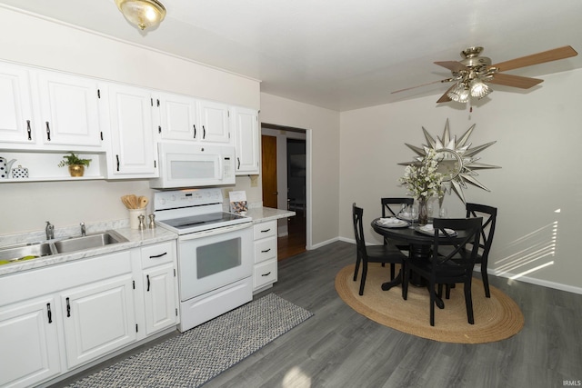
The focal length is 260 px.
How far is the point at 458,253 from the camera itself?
9.20 ft

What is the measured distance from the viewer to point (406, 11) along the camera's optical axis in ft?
5.86

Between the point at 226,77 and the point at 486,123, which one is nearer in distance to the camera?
the point at 226,77

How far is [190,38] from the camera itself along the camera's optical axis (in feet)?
7.12

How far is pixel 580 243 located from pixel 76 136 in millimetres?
5167

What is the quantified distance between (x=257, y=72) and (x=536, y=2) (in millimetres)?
2308

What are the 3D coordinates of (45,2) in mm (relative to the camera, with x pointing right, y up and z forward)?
(-1589, 1244, 1691)

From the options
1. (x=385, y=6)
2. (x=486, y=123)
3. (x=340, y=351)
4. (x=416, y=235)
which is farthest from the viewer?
(x=486, y=123)

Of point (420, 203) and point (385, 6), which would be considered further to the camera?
point (420, 203)

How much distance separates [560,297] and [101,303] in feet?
15.0

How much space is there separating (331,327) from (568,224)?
3062 mm

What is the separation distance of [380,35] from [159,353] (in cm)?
314

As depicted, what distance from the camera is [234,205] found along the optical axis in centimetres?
322

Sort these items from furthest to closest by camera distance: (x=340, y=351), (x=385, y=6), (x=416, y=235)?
(x=416, y=235) → (x=340, y=351) → (x=385, y=6)

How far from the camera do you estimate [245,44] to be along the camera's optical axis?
2.26 meters

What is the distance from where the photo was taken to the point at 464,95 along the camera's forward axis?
2.35m

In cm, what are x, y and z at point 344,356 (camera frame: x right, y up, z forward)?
(43, -131, 210)

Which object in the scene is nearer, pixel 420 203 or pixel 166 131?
pixel 166 131

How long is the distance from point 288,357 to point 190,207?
5.84 ft

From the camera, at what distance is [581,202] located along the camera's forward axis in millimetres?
2973

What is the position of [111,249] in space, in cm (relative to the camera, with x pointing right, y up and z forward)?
(-132, -41, 192)

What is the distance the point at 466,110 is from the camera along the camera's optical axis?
3.62 m

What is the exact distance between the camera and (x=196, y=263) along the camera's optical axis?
2.40 metres
